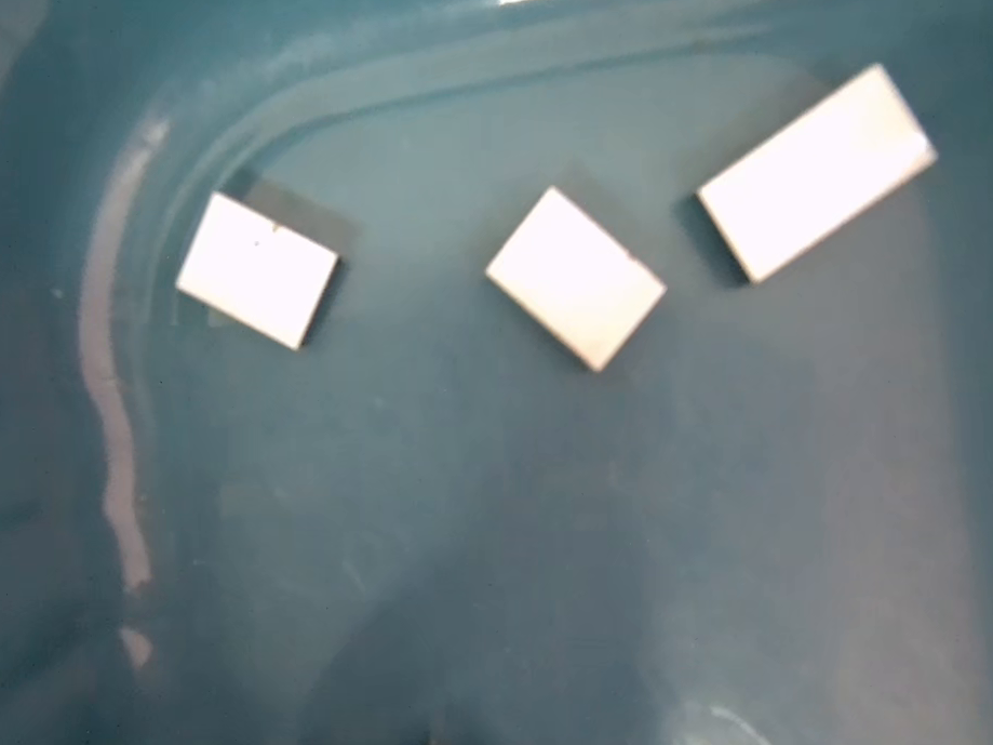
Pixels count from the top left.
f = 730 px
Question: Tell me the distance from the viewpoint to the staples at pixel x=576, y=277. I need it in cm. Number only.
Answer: 8.8

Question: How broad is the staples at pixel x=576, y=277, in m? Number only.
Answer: 0.013

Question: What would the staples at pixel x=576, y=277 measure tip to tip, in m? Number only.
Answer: 0.018

